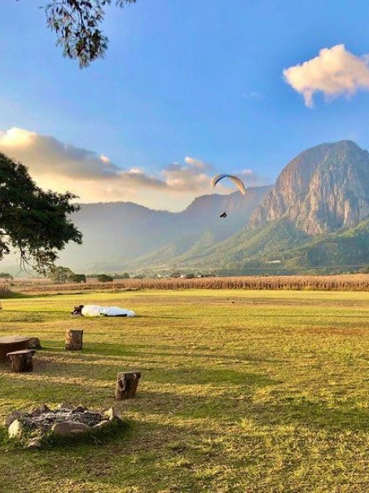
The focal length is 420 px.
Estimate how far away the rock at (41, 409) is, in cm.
517.2
